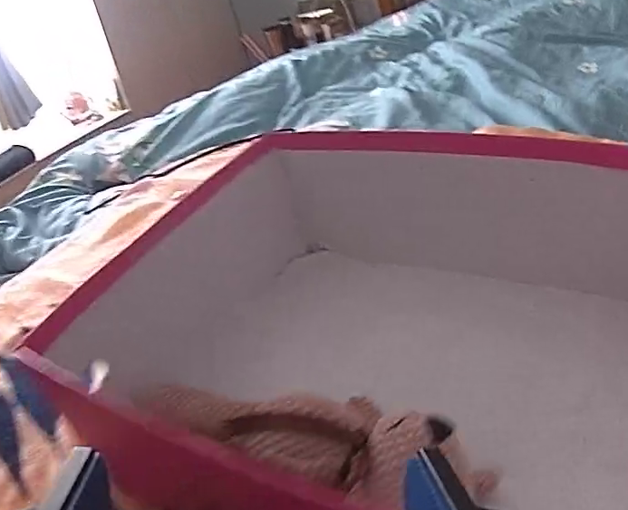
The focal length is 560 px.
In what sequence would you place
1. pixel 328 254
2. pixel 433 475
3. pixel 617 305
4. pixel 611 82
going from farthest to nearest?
pixel 611 82
pixel 328 254
pixel 617 305
pixel 433 475

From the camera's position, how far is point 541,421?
0.863ft

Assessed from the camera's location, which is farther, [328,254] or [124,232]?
[124,232]

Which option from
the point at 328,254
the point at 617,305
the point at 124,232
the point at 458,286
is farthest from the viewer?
the point at 124,232

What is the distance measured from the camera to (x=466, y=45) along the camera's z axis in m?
1.258

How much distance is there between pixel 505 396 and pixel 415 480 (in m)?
0.198

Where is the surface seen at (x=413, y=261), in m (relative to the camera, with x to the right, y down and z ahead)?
(0.072, 0.004, 0.398)

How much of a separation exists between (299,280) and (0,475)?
0.846 feet

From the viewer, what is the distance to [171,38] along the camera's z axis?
8.247ft

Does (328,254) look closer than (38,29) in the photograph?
Yes

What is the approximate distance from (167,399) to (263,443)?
86mm

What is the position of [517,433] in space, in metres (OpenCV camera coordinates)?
(0.106, 0.088, 0.261)

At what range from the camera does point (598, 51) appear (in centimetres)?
114.7

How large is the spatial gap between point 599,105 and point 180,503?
92.6 cm

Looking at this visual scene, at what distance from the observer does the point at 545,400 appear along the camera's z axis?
0.274 m

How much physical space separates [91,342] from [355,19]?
241.0 cm

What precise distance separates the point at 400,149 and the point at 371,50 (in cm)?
122.0

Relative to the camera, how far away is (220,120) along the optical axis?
1.212m

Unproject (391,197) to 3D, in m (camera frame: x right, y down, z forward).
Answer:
(0.052, -0.040, 0.375)

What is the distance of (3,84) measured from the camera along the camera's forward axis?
2.123 metres

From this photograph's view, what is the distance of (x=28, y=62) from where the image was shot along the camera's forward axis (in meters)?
2.197

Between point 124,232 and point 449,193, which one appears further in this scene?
point 124,232

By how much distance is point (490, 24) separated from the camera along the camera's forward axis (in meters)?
1.367
